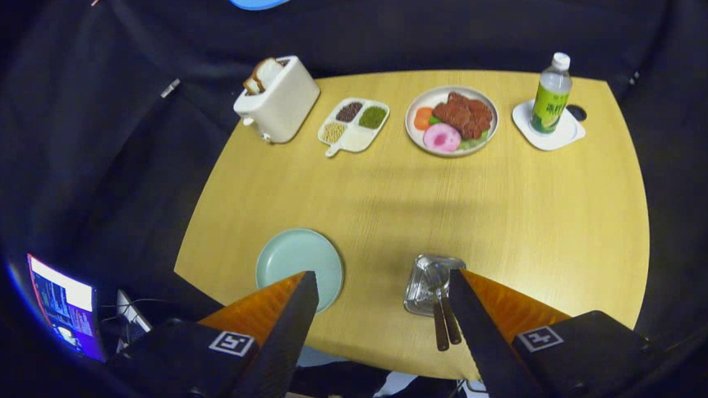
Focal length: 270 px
Estimate the real-world distance between the spot at [581, 28] and the wooden table at pixel [509, 213]. (Unit: cm)
It may not be in the frame, in which case answer "not visible".
Answer: 59.5
Estimate depth: the white toaster. (Unit: cm)
It may not be in the frame, in which case answer "not visible".
Answer: 60.5
Where in the image do you see a pale green plate, and how far from the camera (in cm)? It may not be in the frame, in which case answer "not visible".
Answer: [296, 257], 53.9 centimeters
Tell me how far into the scene the green bottle sits, measured from the camera. (Unit: cm)
It may not be in the frame, in which case answer "not visible".
Answer: 31.9
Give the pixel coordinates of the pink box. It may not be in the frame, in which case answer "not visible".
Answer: not visible
